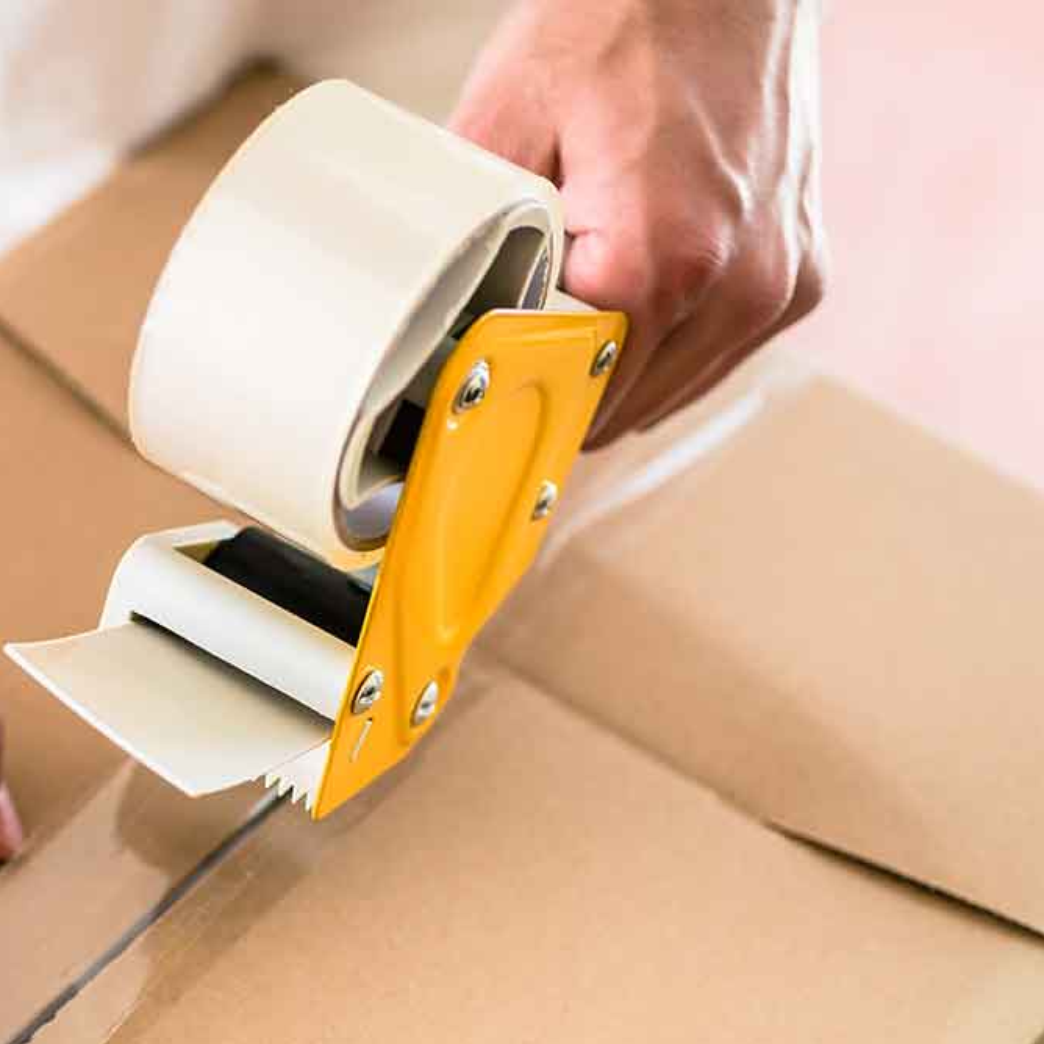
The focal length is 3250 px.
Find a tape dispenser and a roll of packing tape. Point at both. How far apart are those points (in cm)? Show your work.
Tape dispenser: pixel (336, 452), depth ≈ 67.1 cm
Roll of packing tape: pixel (327, 308), depth ≈ 66.7 cm
Difference across the image ≈ 2.9 cm
Depth difference = 67.1 - 66.7 = 0.4 cm
Distance = √(difference across the image² + depth difference²) = √(2.9² + 0.4²) = 2.9 cm
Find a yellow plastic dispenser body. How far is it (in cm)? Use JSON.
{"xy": [468, 524], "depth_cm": 74.7}
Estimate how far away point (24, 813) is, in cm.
78.1
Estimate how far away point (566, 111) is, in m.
0.81
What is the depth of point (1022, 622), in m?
0.86
